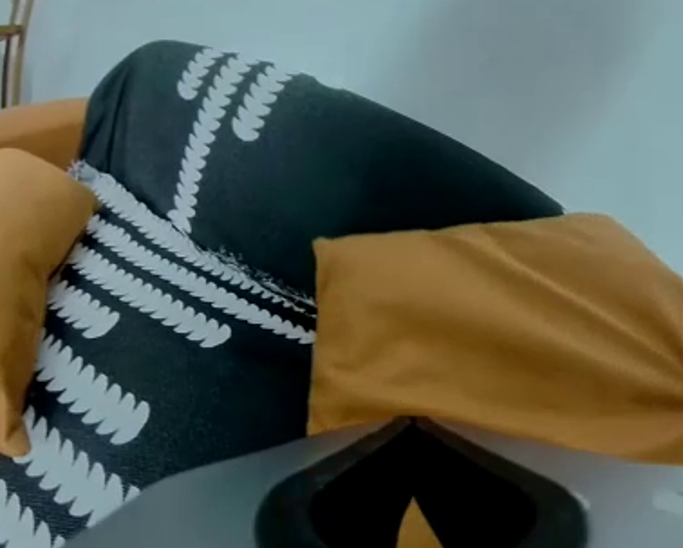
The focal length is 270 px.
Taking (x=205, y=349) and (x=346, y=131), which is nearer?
(x=205, y=349)

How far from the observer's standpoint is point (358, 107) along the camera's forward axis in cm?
33.8

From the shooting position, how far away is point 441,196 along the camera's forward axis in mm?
326

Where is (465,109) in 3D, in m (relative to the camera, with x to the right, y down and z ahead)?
(0.157, -0.232, 0.319)

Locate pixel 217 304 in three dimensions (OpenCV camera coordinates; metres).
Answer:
(-0.165, 0.039, 0.365)

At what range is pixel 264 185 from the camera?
36.8cm

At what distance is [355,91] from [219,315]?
1.164 ft

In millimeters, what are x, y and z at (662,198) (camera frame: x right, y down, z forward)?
(493, -138, 239)

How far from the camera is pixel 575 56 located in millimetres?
229

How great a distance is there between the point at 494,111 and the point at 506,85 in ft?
0.133

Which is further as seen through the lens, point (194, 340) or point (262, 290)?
point (262, 290)

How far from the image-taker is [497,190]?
31.4 cm

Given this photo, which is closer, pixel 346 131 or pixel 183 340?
pixel 183 340

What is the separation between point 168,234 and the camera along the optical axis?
42.1 centimetres

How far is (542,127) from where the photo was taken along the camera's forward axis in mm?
288

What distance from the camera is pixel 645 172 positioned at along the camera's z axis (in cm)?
24.1

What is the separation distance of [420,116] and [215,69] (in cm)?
30.9

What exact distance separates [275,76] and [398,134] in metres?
0.191

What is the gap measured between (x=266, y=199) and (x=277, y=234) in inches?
1.89

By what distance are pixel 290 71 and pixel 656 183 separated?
0.585 metres

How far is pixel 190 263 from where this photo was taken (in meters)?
0.411
